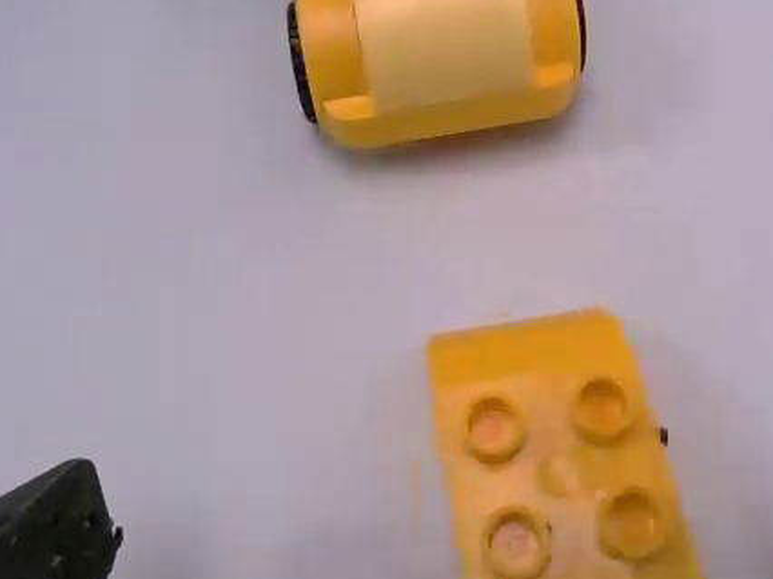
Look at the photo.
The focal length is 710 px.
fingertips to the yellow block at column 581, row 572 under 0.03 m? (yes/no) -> Yes.
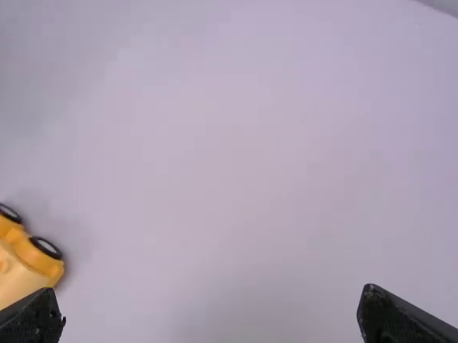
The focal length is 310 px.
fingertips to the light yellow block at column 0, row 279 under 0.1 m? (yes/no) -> No.
